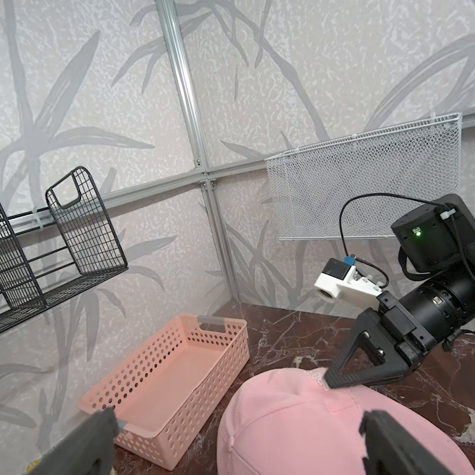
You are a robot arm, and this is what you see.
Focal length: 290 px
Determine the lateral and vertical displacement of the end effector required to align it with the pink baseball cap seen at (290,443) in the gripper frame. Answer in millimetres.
right: 41; down: 138

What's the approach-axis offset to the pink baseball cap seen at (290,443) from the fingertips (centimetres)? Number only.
8.4

